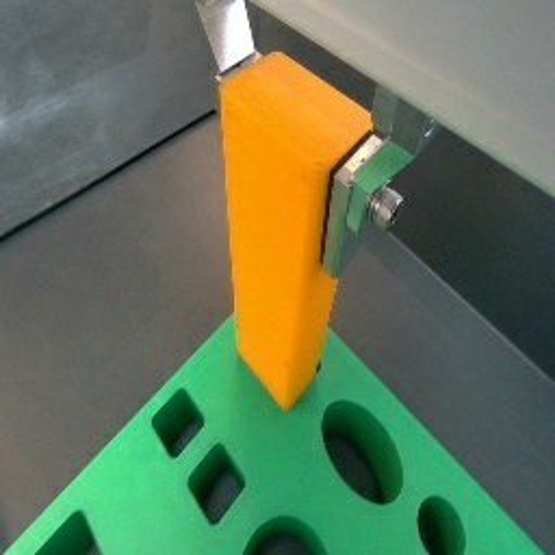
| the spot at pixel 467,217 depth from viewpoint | 11.8 in |
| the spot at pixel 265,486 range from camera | 7.9 in |
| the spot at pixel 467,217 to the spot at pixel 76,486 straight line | 13.1 in |
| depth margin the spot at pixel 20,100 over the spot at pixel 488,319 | 2.0 in |
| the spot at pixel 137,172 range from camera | 15.8 in |
